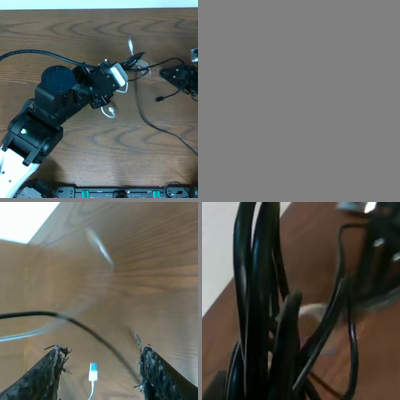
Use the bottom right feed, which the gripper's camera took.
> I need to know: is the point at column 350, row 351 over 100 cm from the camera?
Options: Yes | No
No
